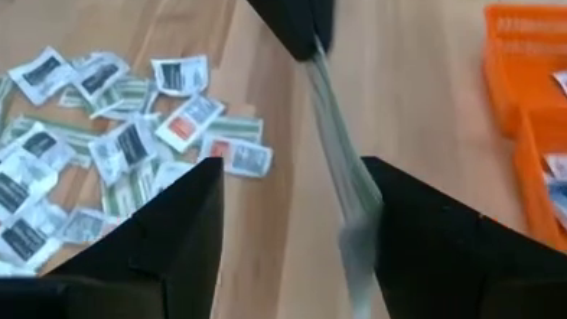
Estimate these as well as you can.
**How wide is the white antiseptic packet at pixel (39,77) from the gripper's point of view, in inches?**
2.0 inches wide.

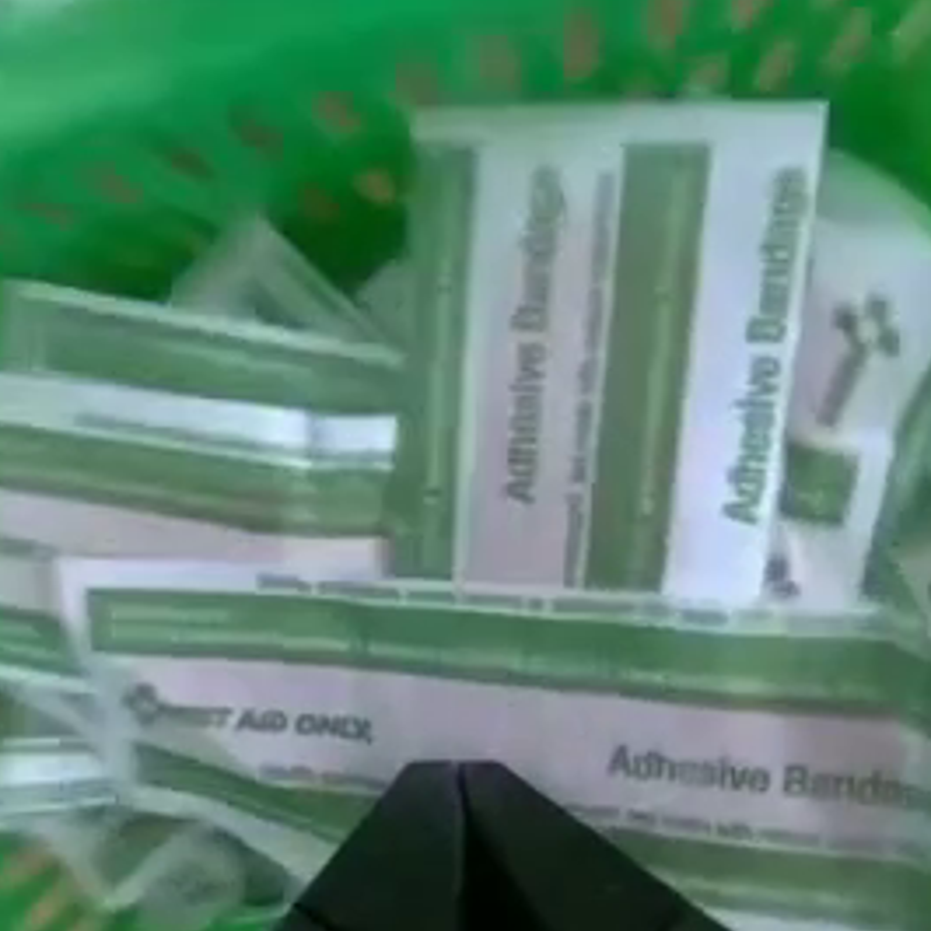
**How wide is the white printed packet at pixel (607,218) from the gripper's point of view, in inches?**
1.3 inches wide.

